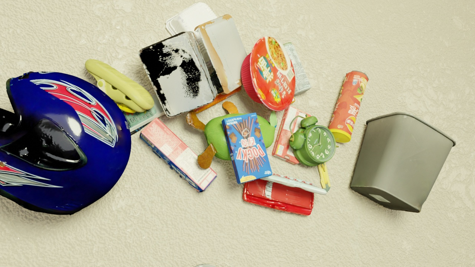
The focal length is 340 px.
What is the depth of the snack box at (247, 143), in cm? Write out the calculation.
Edges: (237, 115), (254, 180)
Physical size across the view ≈ 15.8 cm
Size in pixels = √((254 − 237)² + (180 − 115)²) = 67 px
Depth = focal length × physical size ÷ size in pixels = 340 × 15.8 ÷ 67 = 80.2 cm
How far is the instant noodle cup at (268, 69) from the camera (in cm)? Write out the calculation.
Edges: (270, 36), (270, 109)
Physical size across the view ≈ 19.0 cm
Size in pixels = 109 − 36 = 73 px
Depth = focal length × physical size ÷ size in pixels = 340 × 19.0 ÷ 73 = 88.5 cm
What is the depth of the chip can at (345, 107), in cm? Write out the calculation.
Edges: (357, 71), (336, 142)
Physical size across the view ≈ 22.0 cm
Size in pixels = √((357 − 336)² + (142 − 71)²) = 74 px
Depth = focal length × physical size ÷ size in pixels = 340 × 22.0 ÷ 74 = 101.1 cm
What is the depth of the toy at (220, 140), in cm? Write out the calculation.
Edges: (198, 156), (274, 132)
Physical size across the view ≈ 20.4 cm
Size in pixels = √((274 − 198)² + (156 − 132)²) = 80 px
Depth = focal length × physical size ÷ size in pixels = 340 × 20.4 ÷ 80 = 86.7 cm
